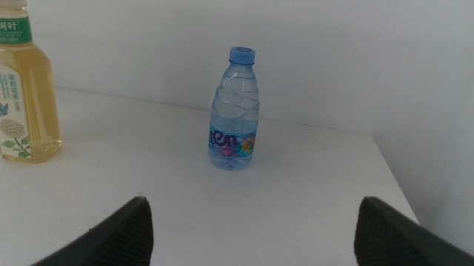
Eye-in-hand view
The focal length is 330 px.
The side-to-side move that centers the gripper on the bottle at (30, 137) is 26 centimetres to the left.
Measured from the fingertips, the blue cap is 31 centimetres away.
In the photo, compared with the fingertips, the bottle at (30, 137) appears higher.
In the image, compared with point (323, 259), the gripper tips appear higher.
